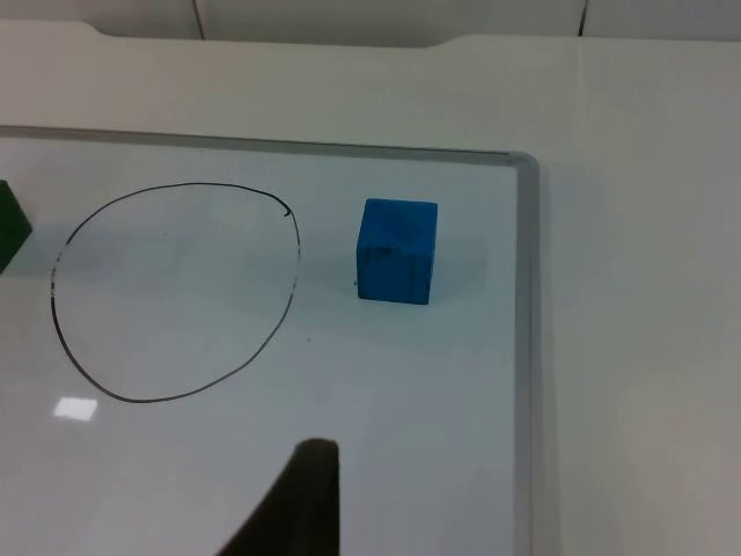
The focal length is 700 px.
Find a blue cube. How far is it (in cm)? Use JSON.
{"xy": [396, 250], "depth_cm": 44.1}
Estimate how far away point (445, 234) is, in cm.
52.1
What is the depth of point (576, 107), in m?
0.626
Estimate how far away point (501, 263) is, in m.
0.500
